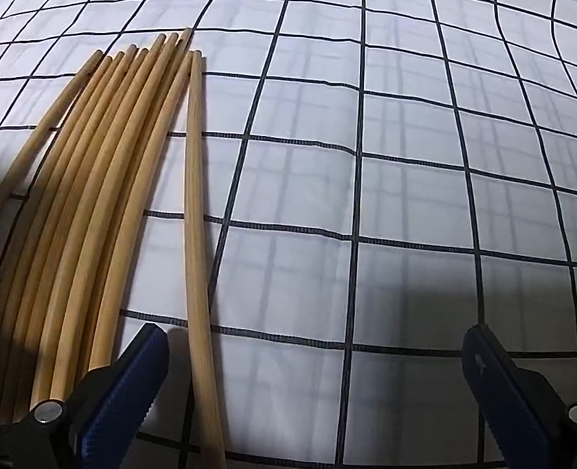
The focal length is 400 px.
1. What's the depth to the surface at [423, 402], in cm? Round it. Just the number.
11
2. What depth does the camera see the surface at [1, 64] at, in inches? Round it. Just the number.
8
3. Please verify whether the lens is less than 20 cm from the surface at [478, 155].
yes
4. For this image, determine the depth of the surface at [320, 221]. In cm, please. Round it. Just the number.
14
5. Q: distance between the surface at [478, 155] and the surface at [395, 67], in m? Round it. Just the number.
0.06
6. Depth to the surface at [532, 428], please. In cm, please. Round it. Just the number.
6
